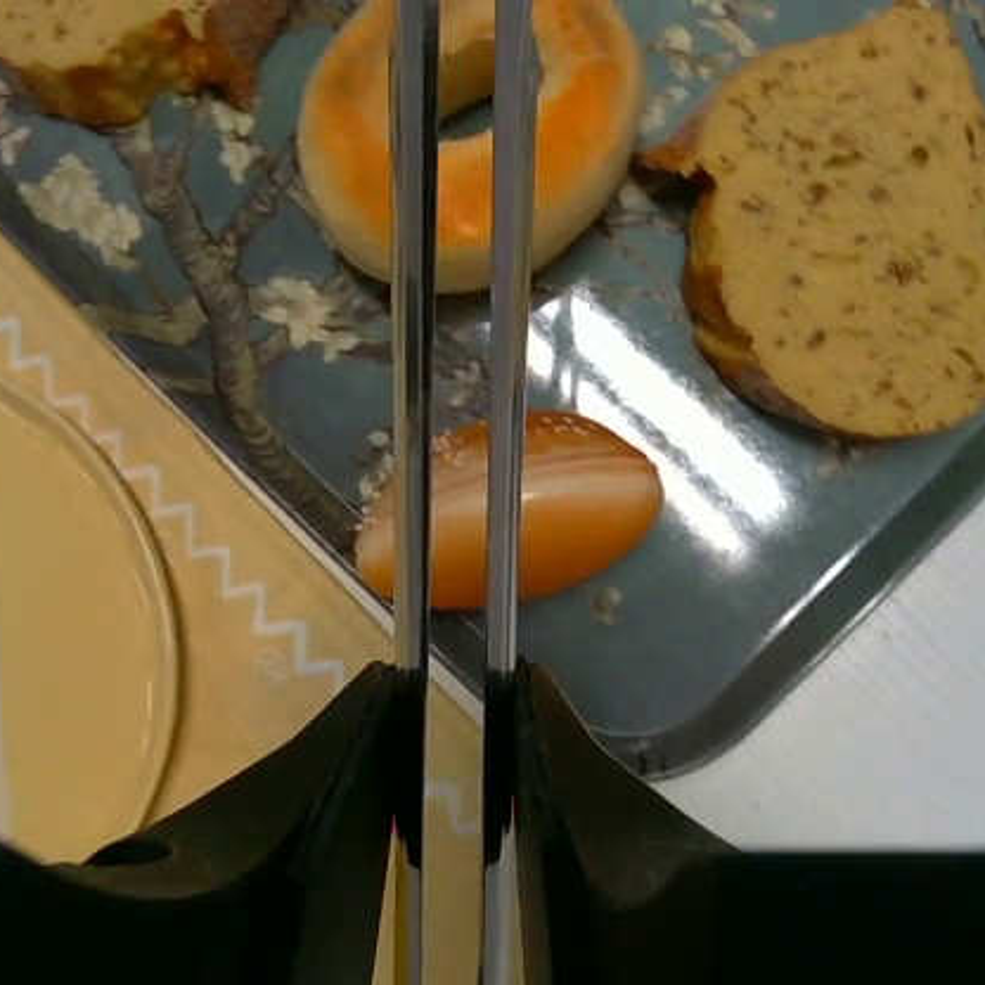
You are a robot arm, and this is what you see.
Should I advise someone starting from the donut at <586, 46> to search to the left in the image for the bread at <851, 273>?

no

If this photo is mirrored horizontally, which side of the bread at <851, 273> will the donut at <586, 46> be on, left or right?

right

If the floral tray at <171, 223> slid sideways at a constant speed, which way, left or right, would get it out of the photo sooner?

left

